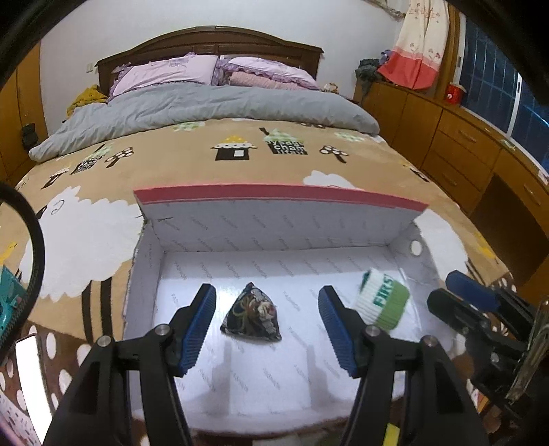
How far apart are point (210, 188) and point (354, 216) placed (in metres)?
0.13

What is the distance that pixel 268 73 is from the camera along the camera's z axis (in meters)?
1.07

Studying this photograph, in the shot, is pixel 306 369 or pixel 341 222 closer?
pixel 306 369

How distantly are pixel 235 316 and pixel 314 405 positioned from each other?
106 millimetres

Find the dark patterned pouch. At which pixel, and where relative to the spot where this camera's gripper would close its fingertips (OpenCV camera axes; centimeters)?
[252,317], offset (-0.9, 2.5, 1.4)

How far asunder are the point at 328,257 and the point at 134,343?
0.20 meters

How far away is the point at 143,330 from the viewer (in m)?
0.14

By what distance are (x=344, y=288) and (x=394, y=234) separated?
93mm

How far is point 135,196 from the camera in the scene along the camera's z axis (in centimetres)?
14.1

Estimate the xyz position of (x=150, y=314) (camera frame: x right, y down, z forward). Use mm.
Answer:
(-105, 73, 162)

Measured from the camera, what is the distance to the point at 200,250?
215 mm

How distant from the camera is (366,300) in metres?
0.17

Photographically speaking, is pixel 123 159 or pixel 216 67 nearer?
pixel 123 159

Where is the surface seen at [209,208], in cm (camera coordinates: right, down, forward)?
(-4.5, -2.1, 16.6)

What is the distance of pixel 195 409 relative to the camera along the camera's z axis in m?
0.12

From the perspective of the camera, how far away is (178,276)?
0.644 feet

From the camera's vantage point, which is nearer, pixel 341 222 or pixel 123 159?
pixel 341 222

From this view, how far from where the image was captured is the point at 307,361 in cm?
15.7
